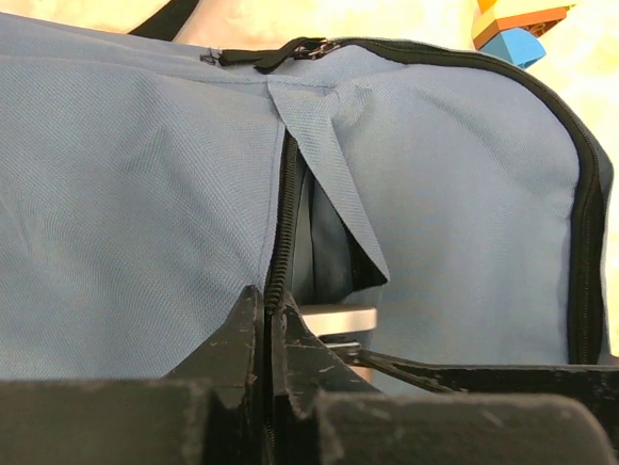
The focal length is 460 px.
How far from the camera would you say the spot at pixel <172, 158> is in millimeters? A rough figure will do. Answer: 169
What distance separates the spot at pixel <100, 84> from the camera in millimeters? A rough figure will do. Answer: 178
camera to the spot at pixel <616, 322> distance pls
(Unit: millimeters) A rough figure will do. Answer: 405
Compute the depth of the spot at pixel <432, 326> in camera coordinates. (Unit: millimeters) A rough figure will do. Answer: 248
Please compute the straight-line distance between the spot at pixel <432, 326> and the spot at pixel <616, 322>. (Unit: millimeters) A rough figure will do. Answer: 249
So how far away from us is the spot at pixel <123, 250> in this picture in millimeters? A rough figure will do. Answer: 173
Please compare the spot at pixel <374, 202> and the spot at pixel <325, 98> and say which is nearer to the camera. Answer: spot at pixel <325, 98>
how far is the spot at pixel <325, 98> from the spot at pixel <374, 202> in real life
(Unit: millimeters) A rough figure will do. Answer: 56
